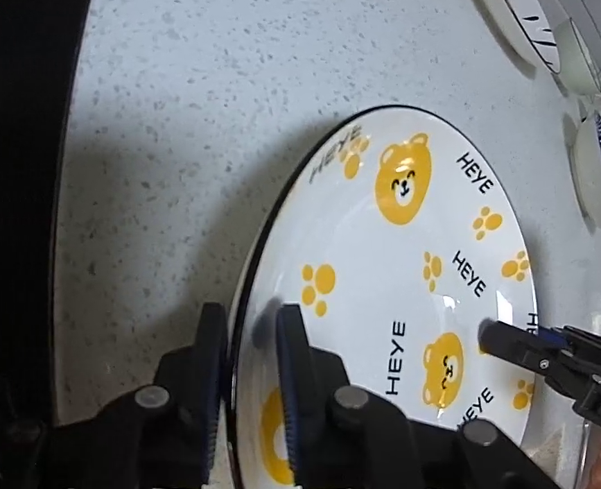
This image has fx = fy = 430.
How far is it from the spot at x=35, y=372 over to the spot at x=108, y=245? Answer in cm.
4.5 cm
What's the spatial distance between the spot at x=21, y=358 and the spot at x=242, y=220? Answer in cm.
8.9 cm
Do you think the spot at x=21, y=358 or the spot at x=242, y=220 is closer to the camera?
the spot at x=21, y=358
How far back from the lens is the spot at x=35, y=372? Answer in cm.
10.0 cm
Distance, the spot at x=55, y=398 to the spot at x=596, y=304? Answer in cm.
63.0 cm
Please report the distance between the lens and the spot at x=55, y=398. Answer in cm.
10.4 cm
